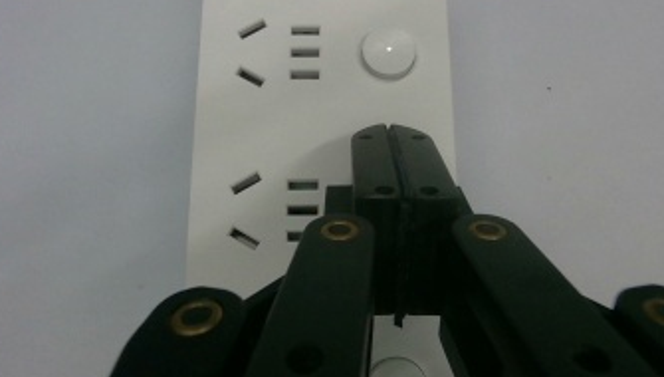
the surface at column 135, row 179 or the round white button at column 389, row 50 nearer to camera
[A] the round white button at column 389, row 50 [B] the surface at column 135, row 179
Answer: [A] the round white button at column 389, row 50
Camera distance of the surface at column 339, row 247?
[A] 0.07 meters [B] 0.04 meters
Answer: [A] 0.07 meters
camera to the surface at column 565, row 231 longer than camera to the surface at column 401, row 332?
[A] Yes [B] No
Answer: [A] Yes
Is the surface at column 300, row 195 further away from the camera than the surface at column 16, row 231?
[A] No [B] Yes
Answer: [A] No
Compute the depth of the surface at column 70, row 346 in camera coordinates.
[A] 0.21 meters [B] 0.13 meters
Answer: [B] 0.13 meters
Give the 3D distance separating the surface at column 300, row 195 and the round white button at column 389, row 50.
[A] 0.07 meters [B] 0.10 meters [C] 0.04 meters
Answer: [C] 0.04 meters
